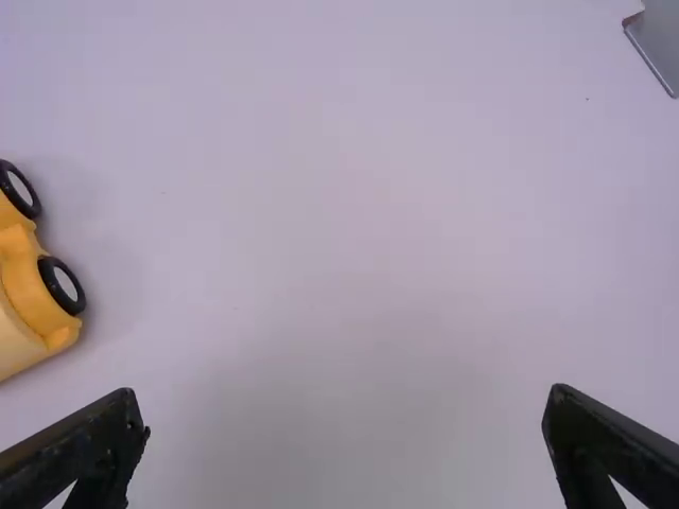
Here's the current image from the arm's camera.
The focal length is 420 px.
fingertip distance (the yellow vehicle at [44, 299]): 5 in
